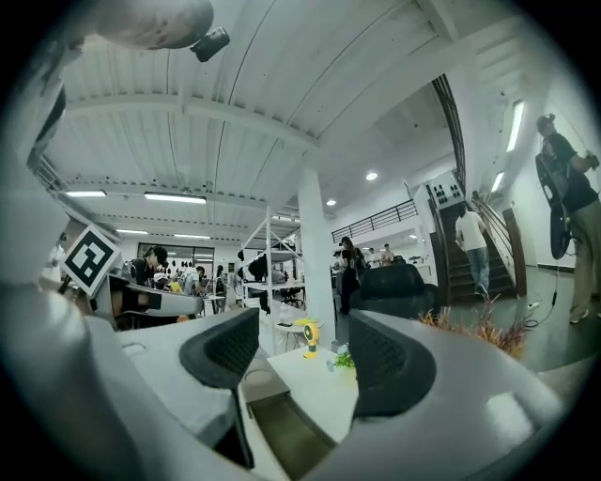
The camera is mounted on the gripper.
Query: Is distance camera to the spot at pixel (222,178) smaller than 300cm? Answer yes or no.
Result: Yes
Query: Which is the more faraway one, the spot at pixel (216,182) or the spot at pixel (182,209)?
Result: The spot at pixel (182,209)
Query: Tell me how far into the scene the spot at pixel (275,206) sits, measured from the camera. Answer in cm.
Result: 295cm
